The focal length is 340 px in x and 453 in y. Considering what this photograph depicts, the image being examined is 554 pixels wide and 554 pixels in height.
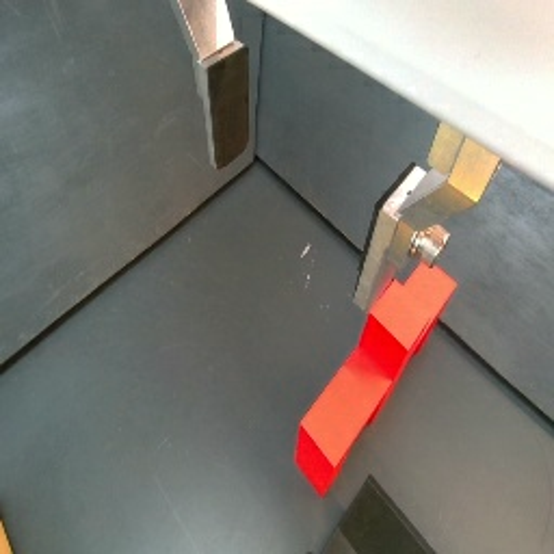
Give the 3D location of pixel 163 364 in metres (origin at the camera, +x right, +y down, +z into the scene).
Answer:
(-0.100, 0.060, 0.315)

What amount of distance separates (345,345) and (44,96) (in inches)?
12.97

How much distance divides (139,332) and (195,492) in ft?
0.422

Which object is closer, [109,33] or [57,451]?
[57,451]

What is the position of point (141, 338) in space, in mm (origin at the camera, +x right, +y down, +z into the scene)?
(-125, 43, 327)

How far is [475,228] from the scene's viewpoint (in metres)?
0.313

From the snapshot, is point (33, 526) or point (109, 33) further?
point (109, 33)

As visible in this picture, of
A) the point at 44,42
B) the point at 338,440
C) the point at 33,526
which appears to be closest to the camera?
the point at 338,440

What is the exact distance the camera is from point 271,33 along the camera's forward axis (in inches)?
16.77

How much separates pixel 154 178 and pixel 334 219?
0.202 meters

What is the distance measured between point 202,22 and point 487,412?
1.044ft

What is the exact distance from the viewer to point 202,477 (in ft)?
0.886

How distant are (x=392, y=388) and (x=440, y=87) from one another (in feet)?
0.819

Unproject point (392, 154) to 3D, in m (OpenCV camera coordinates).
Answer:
(0.128, -0.098, 0.353)

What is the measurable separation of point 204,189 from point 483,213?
0.293 meters

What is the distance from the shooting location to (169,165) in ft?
1.240

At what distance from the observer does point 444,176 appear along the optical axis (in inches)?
3.95

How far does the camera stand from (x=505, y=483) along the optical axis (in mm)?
268

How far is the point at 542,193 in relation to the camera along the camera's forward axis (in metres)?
0.288

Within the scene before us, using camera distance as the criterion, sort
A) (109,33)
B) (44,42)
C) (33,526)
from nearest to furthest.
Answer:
(33,526)
(44,42)
(109,33)

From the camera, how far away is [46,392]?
0.301 meters

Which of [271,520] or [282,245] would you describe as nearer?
[271,520]

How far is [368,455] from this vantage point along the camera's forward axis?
278 millimetres
